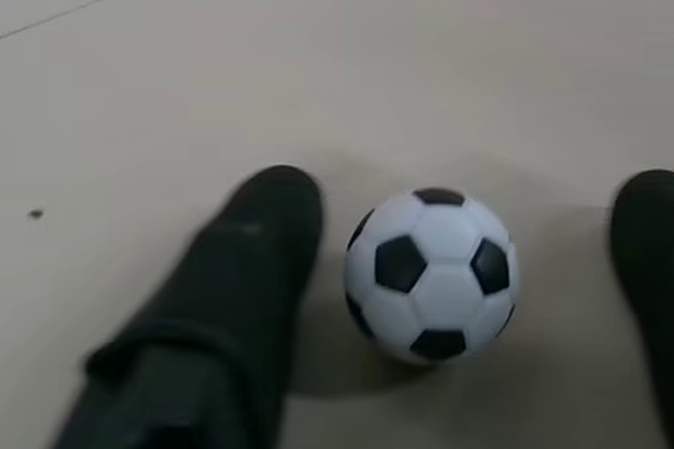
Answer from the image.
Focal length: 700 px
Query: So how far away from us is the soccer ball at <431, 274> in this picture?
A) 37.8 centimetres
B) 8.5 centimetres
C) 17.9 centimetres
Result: B) 8.5 centimetres
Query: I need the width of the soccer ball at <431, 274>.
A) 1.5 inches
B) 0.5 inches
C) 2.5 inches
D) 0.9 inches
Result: D) 0.9 inches
